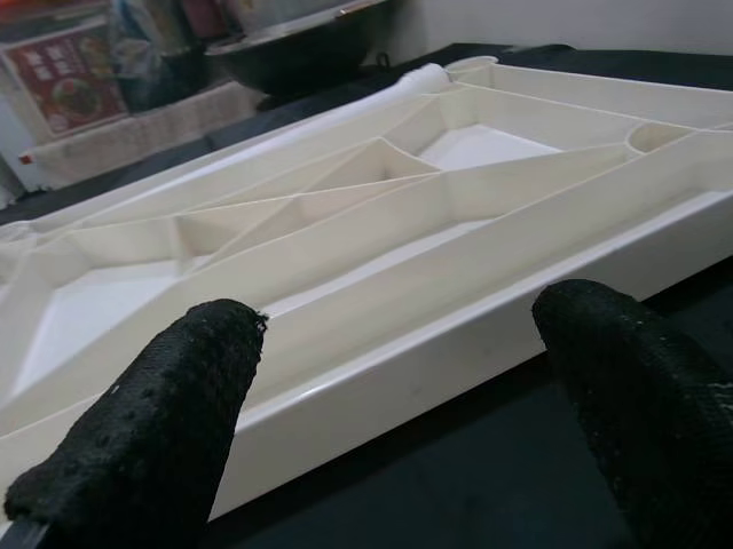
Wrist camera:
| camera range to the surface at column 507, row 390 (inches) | 6.7 |
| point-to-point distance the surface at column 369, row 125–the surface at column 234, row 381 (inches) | 13.0 |
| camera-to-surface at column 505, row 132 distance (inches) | 14.0 |
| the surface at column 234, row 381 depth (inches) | 3.4 |
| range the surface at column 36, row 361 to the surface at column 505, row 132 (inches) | 13.4 |
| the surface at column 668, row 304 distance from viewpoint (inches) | 7.1 |
